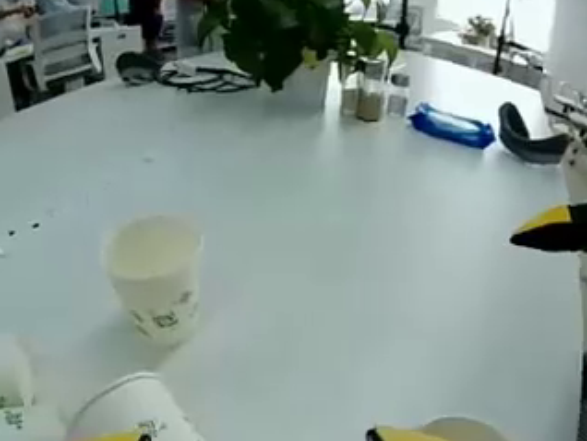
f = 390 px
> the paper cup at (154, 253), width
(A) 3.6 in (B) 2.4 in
B
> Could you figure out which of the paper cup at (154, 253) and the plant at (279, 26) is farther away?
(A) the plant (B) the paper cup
A
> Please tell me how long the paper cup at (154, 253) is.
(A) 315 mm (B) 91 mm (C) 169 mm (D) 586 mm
B
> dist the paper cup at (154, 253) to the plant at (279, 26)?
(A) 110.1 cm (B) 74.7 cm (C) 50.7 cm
C
